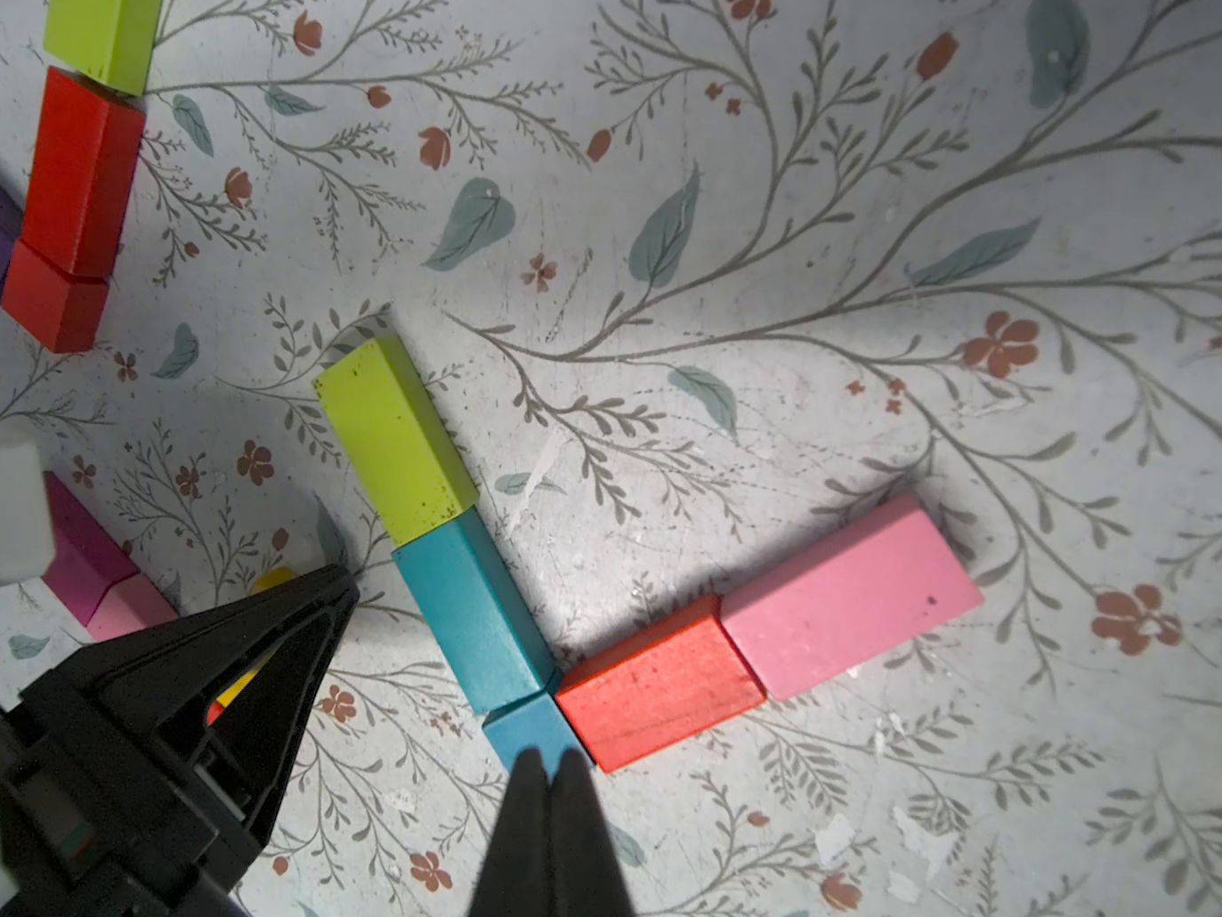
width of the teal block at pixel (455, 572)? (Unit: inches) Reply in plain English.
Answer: To grasp the teal block at pixel (455, 572), the gripper must open about 1.2 inches.
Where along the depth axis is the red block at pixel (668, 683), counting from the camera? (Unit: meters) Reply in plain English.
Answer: From the lens, the red block at pixel (668, 683) is about 0.182 meters away.
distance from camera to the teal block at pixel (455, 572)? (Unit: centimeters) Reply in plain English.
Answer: The teal block at pixel (455, 572) has a depth from the camera of 19.6 centimeters.
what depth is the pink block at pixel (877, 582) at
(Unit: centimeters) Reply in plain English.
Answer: The camera sees the pink block at pixel (877, 582) at a depth of 15.9 centimeters.
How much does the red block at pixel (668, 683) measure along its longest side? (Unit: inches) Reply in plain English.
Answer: In real life, the red block at pixel (668, 683) is about 2.3 inches long.
